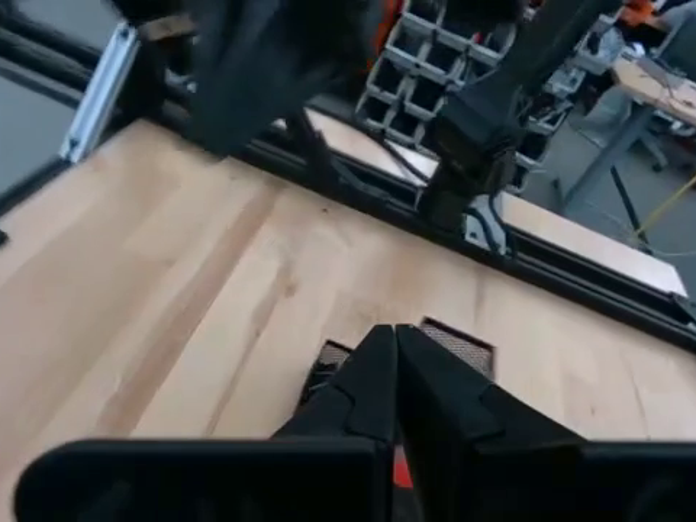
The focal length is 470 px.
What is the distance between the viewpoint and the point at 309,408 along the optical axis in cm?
6.6

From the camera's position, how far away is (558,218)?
679 millimetres

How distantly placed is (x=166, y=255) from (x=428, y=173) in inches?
14.38

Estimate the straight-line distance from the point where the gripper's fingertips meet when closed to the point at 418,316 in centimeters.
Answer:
34.9

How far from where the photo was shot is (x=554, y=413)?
1.389 feet

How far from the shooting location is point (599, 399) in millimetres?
453

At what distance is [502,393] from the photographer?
69 mm

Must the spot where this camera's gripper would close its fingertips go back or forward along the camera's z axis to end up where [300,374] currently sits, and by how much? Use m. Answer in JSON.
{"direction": "forward", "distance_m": 0.257}

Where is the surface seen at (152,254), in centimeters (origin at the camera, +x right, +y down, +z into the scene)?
(-16.6, -0.6, 40.0)

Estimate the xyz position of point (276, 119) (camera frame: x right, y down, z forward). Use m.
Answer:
(-0.028, -0.055, 0.182)

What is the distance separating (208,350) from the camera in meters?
0.355

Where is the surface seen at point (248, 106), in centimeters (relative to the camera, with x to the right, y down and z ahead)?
(-3.6, -5.6, 17.2)

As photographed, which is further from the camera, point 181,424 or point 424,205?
point 424,205

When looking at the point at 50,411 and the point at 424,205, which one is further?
the point at 424,205

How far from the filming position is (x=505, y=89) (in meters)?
0.443

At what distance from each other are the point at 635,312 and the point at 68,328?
1.889 feet

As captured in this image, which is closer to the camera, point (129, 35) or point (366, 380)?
point (366, 380)

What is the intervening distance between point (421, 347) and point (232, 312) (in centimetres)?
31.8

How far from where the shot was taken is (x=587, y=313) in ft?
1.783

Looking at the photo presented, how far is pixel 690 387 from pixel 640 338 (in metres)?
0.069

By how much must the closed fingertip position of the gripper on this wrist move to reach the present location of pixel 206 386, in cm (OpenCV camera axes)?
(-11.1, 7.1, 22.5)

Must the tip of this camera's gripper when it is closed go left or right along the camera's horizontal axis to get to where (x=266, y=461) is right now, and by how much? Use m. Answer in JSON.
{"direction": "left", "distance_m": 0.016}

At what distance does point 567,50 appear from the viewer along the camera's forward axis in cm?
43.1

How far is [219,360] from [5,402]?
133 mm

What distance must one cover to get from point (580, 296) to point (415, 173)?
24.9 centimetres

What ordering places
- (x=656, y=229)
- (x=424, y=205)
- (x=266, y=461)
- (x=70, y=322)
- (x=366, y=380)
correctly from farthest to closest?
(x=656, y=229)
(x=424, y=205)
(x=70, y=322)
(x=366, y=380)
(x=266, y=461)

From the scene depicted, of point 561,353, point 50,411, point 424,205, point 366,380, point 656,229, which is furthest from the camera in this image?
point 656,229
